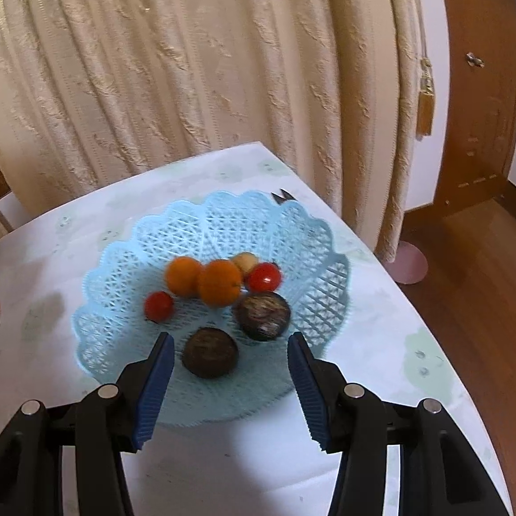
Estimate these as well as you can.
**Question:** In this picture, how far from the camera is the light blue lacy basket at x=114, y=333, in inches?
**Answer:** The camera is 8.2 inches from the light blue lacy basket at x=114, y=333.

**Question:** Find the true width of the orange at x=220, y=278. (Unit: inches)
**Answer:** Somewhere near 1.4 inches.

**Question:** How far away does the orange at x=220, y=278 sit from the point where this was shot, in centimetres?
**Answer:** About 21.5 centimetres.

